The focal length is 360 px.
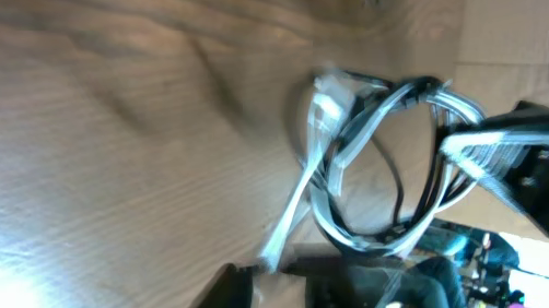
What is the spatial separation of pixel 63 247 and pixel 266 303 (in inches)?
8.24

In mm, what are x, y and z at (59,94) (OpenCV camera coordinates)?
(-99, -27, 164)

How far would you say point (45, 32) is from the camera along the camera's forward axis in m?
0.155

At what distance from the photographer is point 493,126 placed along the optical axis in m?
0.232

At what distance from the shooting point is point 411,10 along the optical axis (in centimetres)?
51.8

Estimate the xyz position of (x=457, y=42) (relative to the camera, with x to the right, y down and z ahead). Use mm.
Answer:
(412, -252, 791)

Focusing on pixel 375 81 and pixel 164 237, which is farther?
pixel 375 81

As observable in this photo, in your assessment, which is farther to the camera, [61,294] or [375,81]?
[375,81]

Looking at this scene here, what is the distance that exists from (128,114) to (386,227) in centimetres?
51.5

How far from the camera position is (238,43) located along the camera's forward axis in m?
0.250

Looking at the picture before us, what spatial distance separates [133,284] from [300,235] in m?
0.189

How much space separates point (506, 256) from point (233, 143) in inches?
107.83

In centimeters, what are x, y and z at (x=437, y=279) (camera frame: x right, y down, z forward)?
(87.1, 66.7, 186.1)

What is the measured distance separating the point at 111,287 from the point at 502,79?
0.884 m

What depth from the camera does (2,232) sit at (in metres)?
0.155

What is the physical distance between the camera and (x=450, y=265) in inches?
75.60

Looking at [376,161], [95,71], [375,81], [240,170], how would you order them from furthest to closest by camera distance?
[376,161] > [375,81] > [240,170] > [95,71]

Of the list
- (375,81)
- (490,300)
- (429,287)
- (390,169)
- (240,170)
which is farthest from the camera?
(490,300)

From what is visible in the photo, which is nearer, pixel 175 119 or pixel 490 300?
pixel 175 119

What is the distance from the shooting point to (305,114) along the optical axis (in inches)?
13.15

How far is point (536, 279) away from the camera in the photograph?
7.447ft

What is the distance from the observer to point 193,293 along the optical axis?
0.256 m
